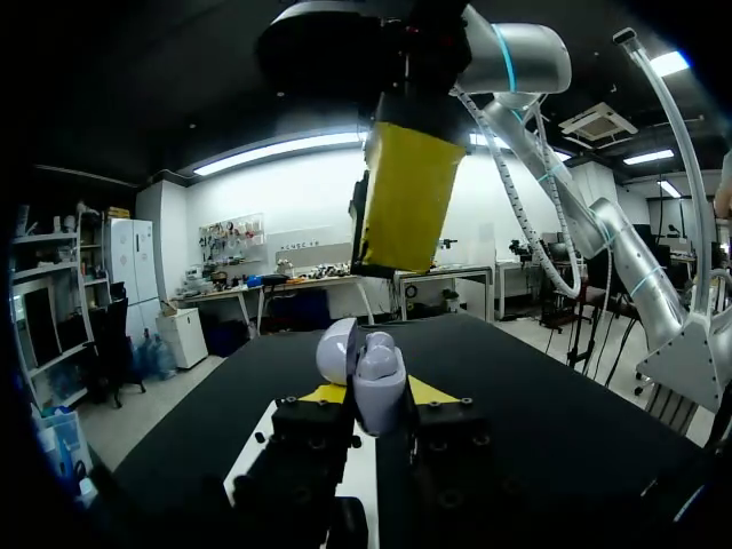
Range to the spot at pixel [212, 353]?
236 cm
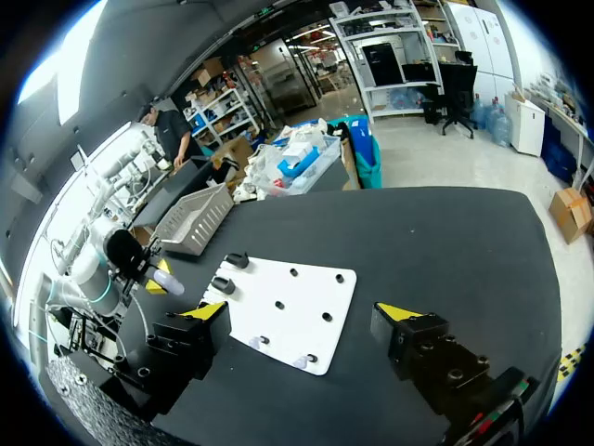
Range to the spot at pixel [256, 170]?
114 cm
